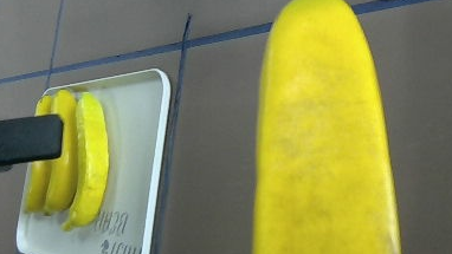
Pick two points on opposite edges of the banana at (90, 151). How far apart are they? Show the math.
Actual size ≈ 17.6 cm
Edge pixels: (82, 226), (96, 99)
Apparent size = sqrt((96 - 82)^2 + (226 - 99)^2) = 128 px
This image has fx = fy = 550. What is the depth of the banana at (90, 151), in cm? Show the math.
Distance = focal length * actual size / apparent size = 550 * 17.6 / 128 = 75.6 cm
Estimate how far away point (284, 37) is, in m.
0.148
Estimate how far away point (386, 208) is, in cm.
12.4
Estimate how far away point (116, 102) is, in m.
0.767
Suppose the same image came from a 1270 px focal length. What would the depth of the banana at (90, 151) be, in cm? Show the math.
Distance = focal length * actual size / apparent size = 1270 * 17.6 / 128 = 174.6 cm
